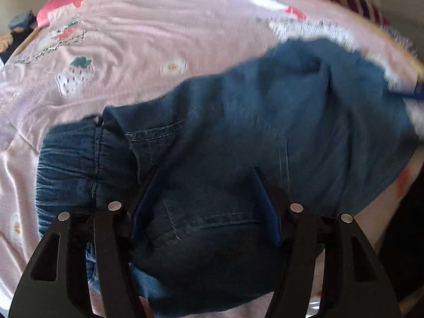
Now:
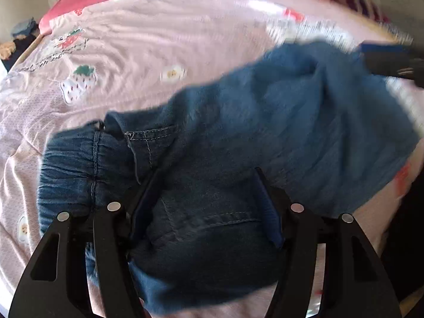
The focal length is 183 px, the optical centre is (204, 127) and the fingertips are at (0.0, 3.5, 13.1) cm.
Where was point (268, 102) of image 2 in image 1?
[272, 99]
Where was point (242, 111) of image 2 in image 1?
[245, 108]
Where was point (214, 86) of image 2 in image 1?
[218, 78]
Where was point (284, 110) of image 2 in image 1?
[289, 108]
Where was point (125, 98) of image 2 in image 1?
[123, 91]
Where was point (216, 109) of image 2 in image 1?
[219, 106]
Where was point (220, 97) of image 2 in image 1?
[224, 93]
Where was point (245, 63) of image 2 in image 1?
[248, 58]
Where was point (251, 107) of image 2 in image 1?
[256, 104]
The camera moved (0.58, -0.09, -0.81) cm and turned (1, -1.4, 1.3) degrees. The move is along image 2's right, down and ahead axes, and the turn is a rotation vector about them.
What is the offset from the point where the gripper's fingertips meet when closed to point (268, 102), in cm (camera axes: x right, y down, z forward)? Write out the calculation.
In image 1: (272, 99)
Lens distortion: too large to triangulate
Depth by eye ≈ 14.1 cm
Right of the camera ≈ 5.1 cm
Down from the camera ≈ -2.1 cm
Offset = (right, down, depth) - fingertips = (5.1, -2.1, 14.1) - (0.0, 3.5, 13.1) = (5.1, -5.6, 1.0) cm
Would closing now pinch that exact spot? no
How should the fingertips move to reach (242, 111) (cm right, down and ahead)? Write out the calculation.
In image 1: (245, 108)
Lens distortion: small
Corrected for the turn = (245, 108) rotated by (-1, 1.4, -1.3) degrees = (249, 110)
Parallax in x = 249 - 242 = 7 px, too small to triangulate
Depth by eye ≈ 13.6 cm
Right of the camera = (x - centre x) × depth / focal length = (242 - 204) × 13.6 / 183 = 2.8 cm
Down from the camera = (y - centre y) × depth / focal length = (111 - 127) × 13.6 / 183 = -1.2 cm
Offset = (right, down, depth) - fingertips = (2.8, -1.2, 13.6) - (0.0, 3.5, 13.1) = (2.8, -4.7, 0.5) cm
Would closing now pinch that exact spot? no
